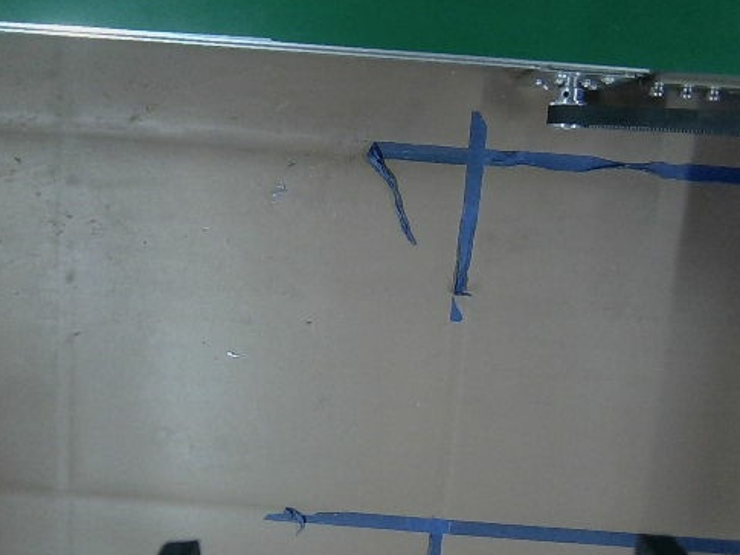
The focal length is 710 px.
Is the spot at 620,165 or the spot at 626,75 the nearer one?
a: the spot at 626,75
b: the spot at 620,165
a
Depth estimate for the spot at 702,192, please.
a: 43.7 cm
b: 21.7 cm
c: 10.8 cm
a
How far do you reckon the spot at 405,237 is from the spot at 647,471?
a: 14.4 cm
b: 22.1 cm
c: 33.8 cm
b
